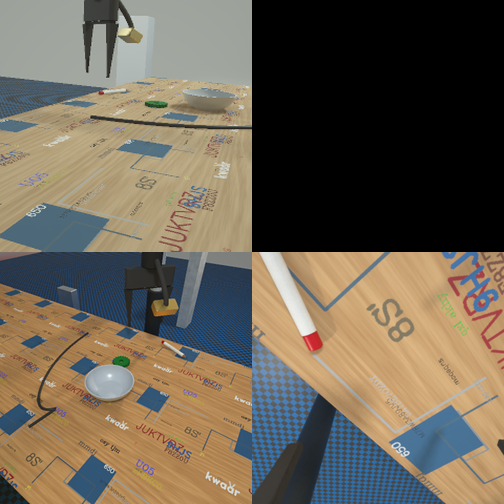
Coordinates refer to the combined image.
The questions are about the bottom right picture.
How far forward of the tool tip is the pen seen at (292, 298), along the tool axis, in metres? 0.048
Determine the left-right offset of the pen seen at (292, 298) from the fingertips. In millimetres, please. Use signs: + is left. 63
